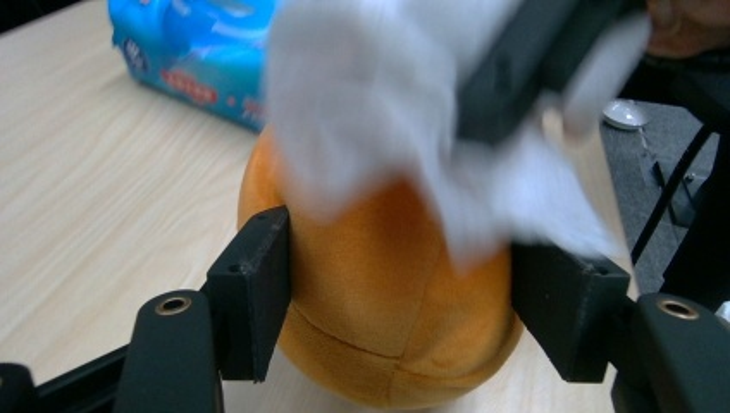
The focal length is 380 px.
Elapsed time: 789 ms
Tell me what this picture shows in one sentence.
Black gripper jaws hold a rounded orange plush object over a light wood-grain table while a blurry white cloth or tissue moves in front of it, with a blue package behind.
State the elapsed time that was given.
789 ms
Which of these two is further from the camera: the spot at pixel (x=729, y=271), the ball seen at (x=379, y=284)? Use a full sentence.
Comparing how far the spot at pixel (x=729, y=271) and the ball seen at (x=379, y=284) are from the camera, the farther is the spot at pixel (x=729, y=271).
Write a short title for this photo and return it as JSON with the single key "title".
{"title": "Gripper Holding an Orange Plush Object Beside a White Cloth"}
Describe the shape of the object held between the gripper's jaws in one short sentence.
It is rounded, like a ball.
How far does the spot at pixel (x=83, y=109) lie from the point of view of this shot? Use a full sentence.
As far as I can tell, the spot at pixel (x=83, y=109) is 12.0 in from the camera.
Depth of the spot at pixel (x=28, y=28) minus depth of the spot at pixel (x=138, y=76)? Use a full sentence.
The depth of the spot at pixel (x=28, y=28) exceeds that of the spot at pixel (x=138, y=76) by 4.0 in.
